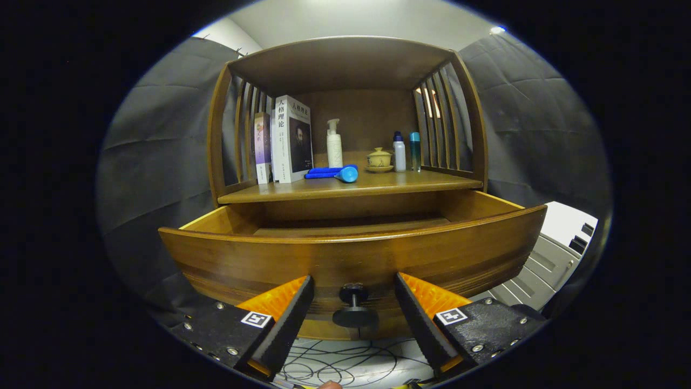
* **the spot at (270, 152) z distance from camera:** 45.2 cm.
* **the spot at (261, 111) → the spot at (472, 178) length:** 61.8 cm.
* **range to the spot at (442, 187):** 28.6 cm.
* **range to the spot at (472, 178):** 31.6 cm.
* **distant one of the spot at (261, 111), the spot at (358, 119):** The spot at (358, 119).
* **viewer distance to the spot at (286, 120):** 37.5 cm.
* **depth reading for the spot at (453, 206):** 36.5 cm.
